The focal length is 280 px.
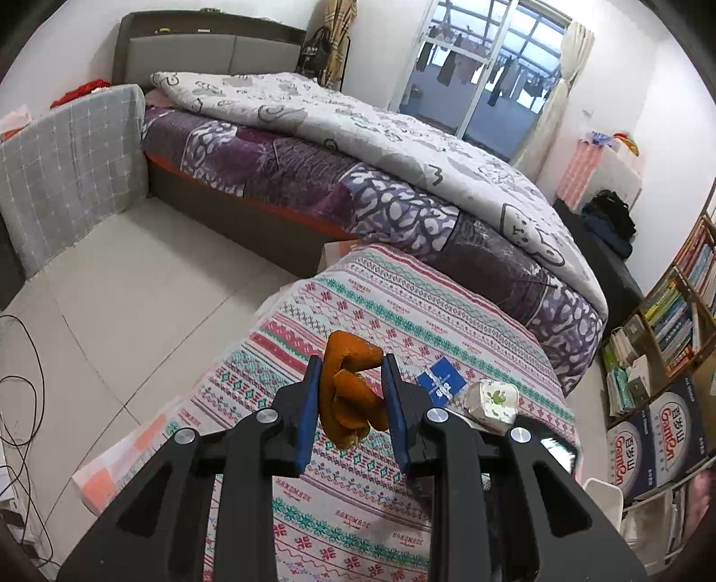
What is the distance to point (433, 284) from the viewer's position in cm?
52.3

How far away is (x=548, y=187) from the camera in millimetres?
1849

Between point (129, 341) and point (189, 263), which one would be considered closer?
point (129, 341)

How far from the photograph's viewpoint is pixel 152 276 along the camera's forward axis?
66.0 centimetres

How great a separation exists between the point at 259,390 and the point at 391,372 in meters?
0.24

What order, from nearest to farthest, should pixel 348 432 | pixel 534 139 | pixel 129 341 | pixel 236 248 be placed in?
pixel 348 432, pixel 129 341, pixel 236 248, pixel 534 139

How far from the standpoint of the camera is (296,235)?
0.69m

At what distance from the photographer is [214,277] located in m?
0.73

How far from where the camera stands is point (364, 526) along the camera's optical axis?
0.715 feet

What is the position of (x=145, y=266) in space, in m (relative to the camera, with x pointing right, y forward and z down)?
(-0.639, 0.673, -0.092)

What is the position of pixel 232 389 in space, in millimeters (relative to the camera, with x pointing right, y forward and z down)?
(-139, 284, 108)

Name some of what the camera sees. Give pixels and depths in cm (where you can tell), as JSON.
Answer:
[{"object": "blue box", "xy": [441, 383], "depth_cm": 35.2}, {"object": "orange peel", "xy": [348, 399], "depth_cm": 10.4}, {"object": "patterned tablecloth", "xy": [358, 314], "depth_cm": 42.1}, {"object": "white bin", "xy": [604, 497]}]

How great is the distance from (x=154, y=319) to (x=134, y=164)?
67.9 cm

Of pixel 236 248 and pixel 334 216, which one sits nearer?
pixel 334 216

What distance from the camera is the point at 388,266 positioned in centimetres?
52.1

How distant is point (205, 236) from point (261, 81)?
1.01 m

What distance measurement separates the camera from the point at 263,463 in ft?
0.20

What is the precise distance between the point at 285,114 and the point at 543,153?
218.7 cm
